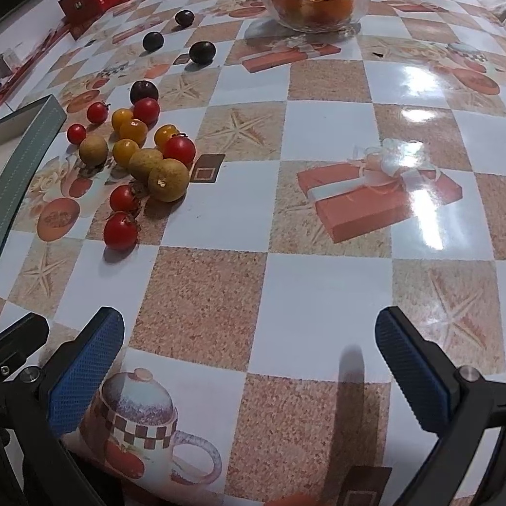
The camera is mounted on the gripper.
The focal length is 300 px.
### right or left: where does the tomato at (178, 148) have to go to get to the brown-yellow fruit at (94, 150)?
left

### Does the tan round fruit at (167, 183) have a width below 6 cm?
yep

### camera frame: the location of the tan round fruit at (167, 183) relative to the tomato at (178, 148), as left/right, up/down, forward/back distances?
left: 0.2 cm, down: 2.6 cm and back: 1.6 cm

